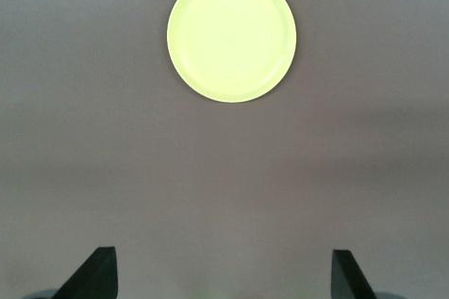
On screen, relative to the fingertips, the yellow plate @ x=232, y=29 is higher.
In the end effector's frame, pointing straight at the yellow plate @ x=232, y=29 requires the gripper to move up.
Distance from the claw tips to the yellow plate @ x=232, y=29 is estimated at 41.6 cm.
